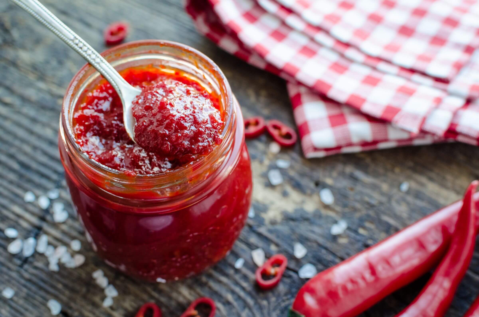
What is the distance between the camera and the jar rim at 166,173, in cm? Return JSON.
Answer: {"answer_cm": 25}
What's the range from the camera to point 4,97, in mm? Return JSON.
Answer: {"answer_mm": 368}
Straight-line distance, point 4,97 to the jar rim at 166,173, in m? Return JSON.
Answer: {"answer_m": 0.16}
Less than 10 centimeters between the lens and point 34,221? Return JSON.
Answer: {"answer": false}
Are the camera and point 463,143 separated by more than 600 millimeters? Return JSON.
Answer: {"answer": false}
